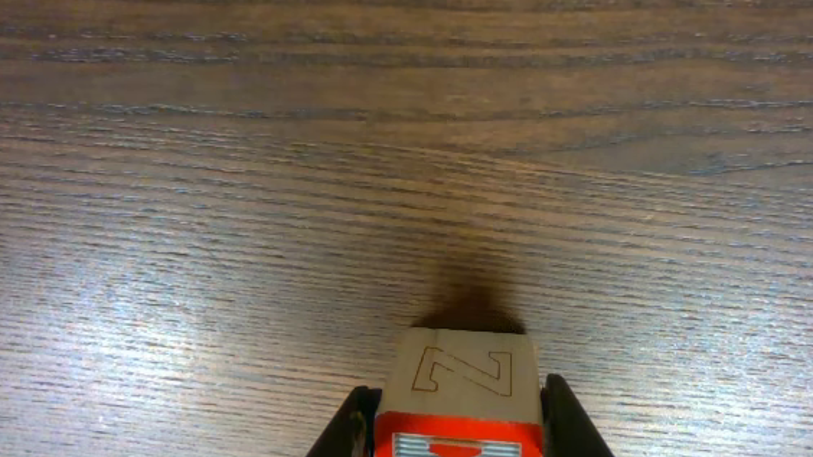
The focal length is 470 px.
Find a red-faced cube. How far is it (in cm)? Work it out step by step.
Pixel: (457, 434)
Edge pixels: (376, 416), (541, 416)
Size in pixels = 541 - 376 = 165 px
True size ≈ 2.7 cm
Depth = focal length · true size / size in pixels = 470 · 2.7 / 165 = 7.7 cm
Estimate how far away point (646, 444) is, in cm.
11.9
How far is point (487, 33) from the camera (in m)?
0.087
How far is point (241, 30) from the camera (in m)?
0.089
